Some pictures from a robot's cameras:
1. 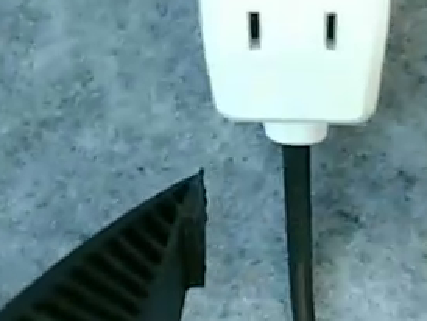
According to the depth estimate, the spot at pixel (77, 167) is 195 mm from the camera.
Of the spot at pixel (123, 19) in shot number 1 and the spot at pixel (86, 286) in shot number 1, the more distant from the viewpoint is the spot at pixel (123, 19) in shot number 1.
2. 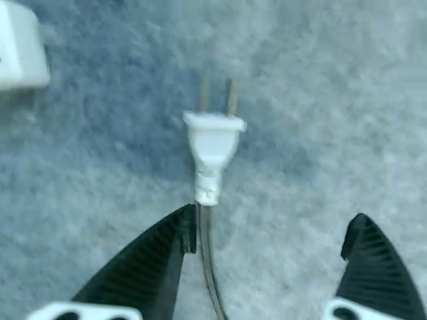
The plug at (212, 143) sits 139 mm from the camera.
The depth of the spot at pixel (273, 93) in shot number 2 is 142 mm.
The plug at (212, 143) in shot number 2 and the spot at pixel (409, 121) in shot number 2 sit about 94 mm from each other.
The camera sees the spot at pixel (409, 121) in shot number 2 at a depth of 144 mm.
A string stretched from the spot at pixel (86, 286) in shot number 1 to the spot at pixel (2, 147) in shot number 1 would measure 101 mm.
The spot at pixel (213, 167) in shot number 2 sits 141 mm from the camera.
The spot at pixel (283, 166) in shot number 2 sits 148 mm from the camera.
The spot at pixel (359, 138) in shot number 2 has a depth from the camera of 145 mm.
